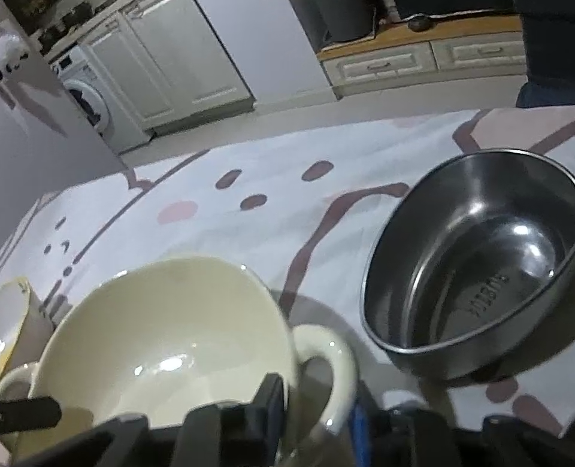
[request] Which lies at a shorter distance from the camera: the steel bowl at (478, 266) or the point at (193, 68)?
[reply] The steel bowl at (478, 266).
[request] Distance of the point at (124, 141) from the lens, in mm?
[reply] 2940 mm.
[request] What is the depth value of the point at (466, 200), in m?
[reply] 0.206 m.
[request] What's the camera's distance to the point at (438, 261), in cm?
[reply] 20.0 cm.
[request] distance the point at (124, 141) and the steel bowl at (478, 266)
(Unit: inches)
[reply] 121.5 in.
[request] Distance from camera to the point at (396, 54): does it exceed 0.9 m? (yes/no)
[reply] Yes.
